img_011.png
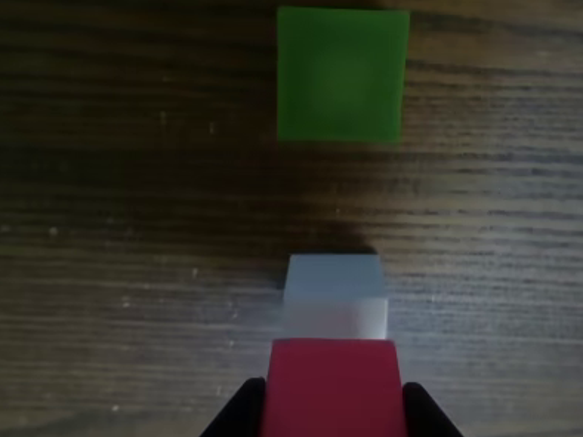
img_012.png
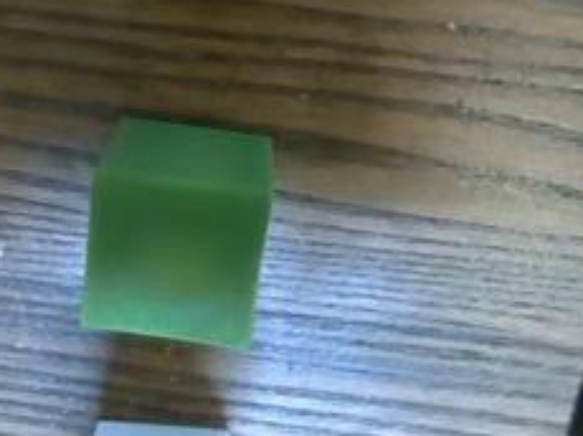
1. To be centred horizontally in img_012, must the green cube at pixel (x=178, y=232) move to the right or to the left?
right
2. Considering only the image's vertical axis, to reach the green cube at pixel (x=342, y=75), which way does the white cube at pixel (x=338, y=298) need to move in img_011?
up
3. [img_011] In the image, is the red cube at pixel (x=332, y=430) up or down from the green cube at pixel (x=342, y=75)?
down
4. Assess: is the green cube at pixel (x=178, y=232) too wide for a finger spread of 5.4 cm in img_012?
nope
